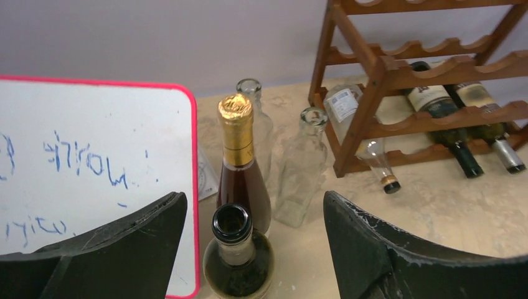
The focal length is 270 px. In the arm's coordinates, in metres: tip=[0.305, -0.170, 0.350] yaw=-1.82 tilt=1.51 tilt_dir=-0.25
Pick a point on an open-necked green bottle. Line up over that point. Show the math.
Open-necked green bottle: at (236, 268)
Going straight down, the gripper lands at: (255, 261)
Error right in the picture ~ -0.017 m
Error up in the picture ~ -0.004 m
Picture right, in the arm's axes = (cos(yaw), sin(yaw)) = (cos(-1.82), sin(-1.82)) = (-0.247, -0.969)
Picture up, in the arm's axes = (-sin(yaw), cos(yaw)) = (0.969, -0.247)
Move = error right * picture right + error up * picture up = -0.017 * (-0.247, -0.969) + (-0.004) * (0.969, -0.247) = (0.000, 0.017) m
New position = tip + move = (0.305, -0.170) + (0.000, 0.017) = (0.305, -0.153) m
Distance to move = sqrt(0.000**2 + 0.017**2) = 0.017 m
Lined up to begin with (within 0.02 m)? 0.017 < 0.02, so yes
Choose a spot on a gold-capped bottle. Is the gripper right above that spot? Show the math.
Gold-capped bottle: at (238, 146)
Going straight down, the gripper lands at: (255, 261)
Error right in the picture ~ -0.016 m
Error up in the picture ~ 0.072 m
Picture right, in the arm's axes = (cos(yaw), sin(yaw)) = (cos(-1.82), sin(-1.82)) = (-0.247, -0.969)
Picture up, in the arm's axes = (-sin(yaw), cos(yaw)) = (0.969, -0.247)
Move = error right * picture right + error up * picture up = -0.016 * (-0.247, -0.969) + 0.072 * (0.969, -0.247) = (0.074, -0.002) m
New position = tip + move = (0.305, -0.170) + (0.074, -0.002) = (0.379, -0.172) m
Distance to move = sqrt(0.074**2 + (-0.002)**2) = 0.074 m
Lined up (within 0.02 m)? 0.074 >= 0.02, so no
